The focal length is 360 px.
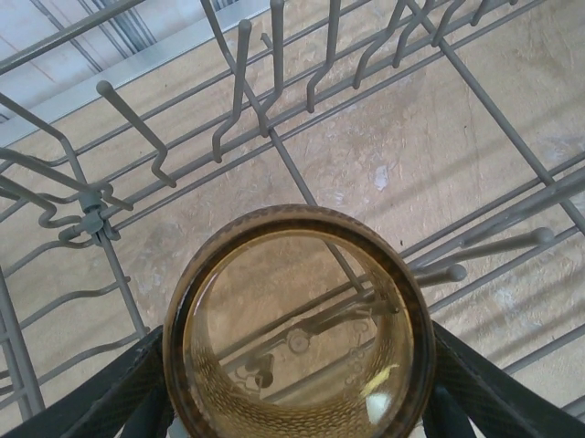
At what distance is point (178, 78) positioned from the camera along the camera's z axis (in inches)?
10.31

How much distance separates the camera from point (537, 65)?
23.1 centimetres

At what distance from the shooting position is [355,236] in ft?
0.259

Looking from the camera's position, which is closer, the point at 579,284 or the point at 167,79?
the point at 579,284

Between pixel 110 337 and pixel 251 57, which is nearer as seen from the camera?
pixel 110 337

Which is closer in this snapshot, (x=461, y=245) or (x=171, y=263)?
(x=461, y=245)

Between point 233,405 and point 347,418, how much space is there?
0.095 ft

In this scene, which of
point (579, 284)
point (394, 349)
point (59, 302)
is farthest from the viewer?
point (59, 302)

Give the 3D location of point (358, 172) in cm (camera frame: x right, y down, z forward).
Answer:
(4.5, -2.8, 22.7)

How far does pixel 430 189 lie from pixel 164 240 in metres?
0.172

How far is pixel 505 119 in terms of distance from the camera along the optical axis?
0.224m

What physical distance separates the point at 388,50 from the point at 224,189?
14.7 centimetres

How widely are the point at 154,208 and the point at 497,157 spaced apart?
22.2 centimetres

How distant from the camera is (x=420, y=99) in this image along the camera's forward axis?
0.235m

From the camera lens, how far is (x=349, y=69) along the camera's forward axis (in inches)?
9.64

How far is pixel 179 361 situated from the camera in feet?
0.252

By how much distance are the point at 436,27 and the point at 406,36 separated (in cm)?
4.0

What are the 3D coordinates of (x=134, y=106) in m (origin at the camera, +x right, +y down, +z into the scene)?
(-0.113, -0.081, 0.261)

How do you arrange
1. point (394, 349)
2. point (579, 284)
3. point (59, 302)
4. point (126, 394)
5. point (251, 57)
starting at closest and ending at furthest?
point (126, 394) → point (394, 349) → point (579, 284) → point (59, 302) → point (251, 57)

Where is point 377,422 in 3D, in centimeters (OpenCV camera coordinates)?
(2.0, 4.6, 8.0)

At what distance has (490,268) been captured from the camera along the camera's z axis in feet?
0.673

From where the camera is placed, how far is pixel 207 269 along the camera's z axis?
7.5cm

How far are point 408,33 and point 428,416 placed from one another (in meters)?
0.216
